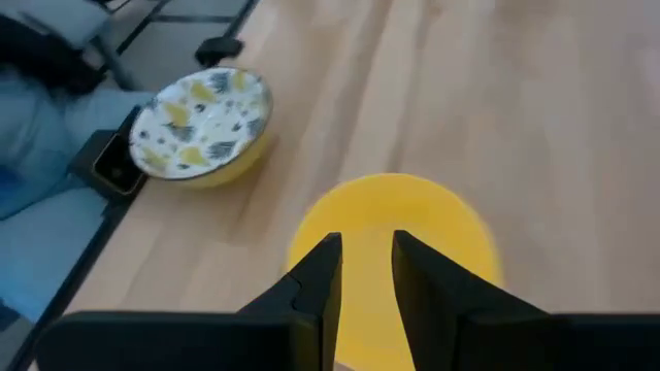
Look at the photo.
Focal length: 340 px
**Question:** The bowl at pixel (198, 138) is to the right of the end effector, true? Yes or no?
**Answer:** no

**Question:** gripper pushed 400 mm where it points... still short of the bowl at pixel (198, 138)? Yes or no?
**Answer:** no

